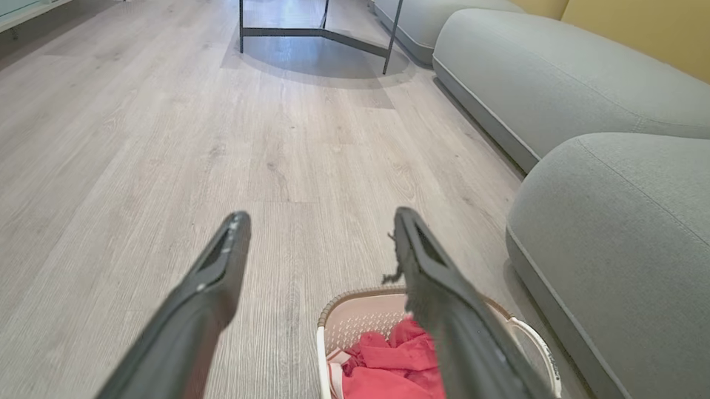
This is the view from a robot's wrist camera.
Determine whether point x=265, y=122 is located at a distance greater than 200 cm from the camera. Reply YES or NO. NO.
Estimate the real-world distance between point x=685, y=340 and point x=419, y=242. About 56.2 cm.
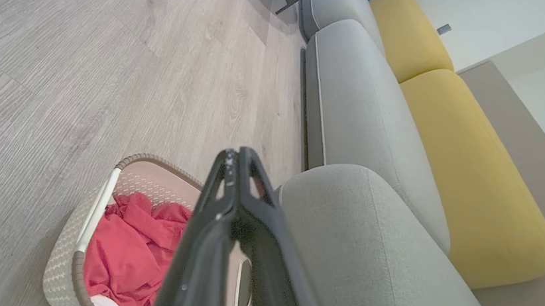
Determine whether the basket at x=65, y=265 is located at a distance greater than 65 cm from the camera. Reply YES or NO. NO.
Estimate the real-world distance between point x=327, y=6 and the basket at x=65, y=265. About 187.7 cm.
